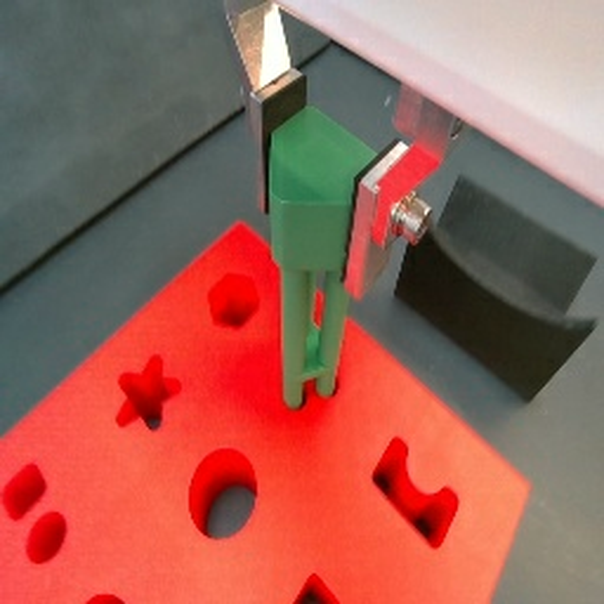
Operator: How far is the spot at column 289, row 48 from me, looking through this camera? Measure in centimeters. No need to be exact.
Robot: 48 cm.
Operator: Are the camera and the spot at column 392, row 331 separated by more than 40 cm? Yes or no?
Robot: no
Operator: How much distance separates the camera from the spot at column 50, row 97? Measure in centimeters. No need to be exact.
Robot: Depth: 33 cm.
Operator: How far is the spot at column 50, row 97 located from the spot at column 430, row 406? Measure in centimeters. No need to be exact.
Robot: Approximately 37 cm.
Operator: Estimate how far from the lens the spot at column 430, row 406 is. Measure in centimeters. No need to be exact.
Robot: It's 21 cm away.
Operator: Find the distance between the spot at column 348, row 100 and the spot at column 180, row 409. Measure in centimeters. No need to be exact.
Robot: About 36 cm apart.
